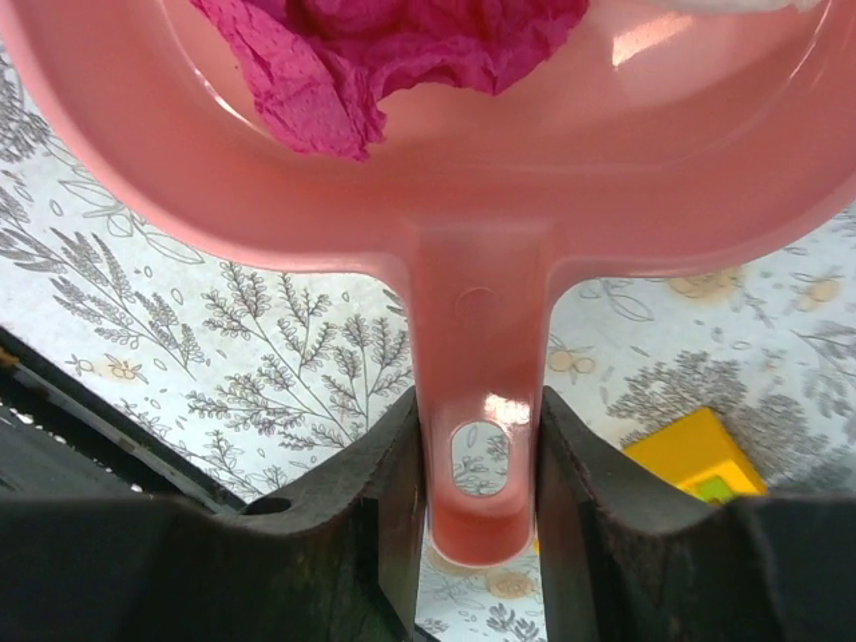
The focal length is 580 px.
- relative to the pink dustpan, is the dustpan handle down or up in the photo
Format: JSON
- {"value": "down"}
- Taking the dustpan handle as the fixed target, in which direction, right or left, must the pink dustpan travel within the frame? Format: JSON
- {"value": "left"}
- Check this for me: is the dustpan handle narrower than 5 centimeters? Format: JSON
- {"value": true}
